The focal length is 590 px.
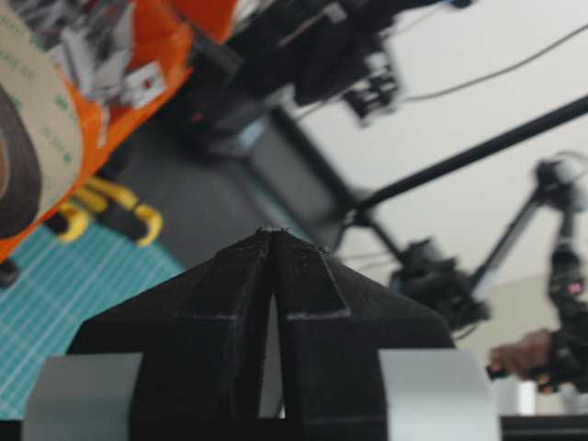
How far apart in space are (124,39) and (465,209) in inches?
74.84

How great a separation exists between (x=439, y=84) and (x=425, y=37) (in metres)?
0.158

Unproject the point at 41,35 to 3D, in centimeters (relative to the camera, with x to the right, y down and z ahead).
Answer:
(-12.5, -9.4, 30.1)

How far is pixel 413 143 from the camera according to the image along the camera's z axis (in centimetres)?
193.5

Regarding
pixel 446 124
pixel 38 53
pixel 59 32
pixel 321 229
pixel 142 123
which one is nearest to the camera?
pixel 38 53

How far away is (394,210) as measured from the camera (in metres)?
2.166

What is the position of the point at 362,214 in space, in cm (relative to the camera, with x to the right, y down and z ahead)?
(13.6, -0.4, 100.1)

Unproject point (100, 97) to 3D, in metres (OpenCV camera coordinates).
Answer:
(-0.106, -0.069, 0.339)

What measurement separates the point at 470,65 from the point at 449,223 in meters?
0.661

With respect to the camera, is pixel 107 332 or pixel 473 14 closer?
pixel 107 332

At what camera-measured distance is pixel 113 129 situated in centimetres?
34.0

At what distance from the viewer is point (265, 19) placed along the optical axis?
716 millimetres

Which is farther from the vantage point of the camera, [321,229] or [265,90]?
[321,229]

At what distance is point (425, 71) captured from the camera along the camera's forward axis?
1737mm

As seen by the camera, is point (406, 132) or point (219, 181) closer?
point (219, 181)

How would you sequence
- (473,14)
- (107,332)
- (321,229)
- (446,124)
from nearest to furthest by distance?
1. (107,332)
2. (321,229)
3. (473,14)
4. (446,124)

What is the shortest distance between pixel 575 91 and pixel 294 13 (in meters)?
1.249

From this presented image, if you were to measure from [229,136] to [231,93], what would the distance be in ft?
0.229

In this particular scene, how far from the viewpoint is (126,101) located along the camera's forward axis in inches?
13.81

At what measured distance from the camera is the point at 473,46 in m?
1.632

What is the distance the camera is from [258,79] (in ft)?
2.475

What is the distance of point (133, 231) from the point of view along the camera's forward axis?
16.07 inches

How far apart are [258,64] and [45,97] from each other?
1.814 feet
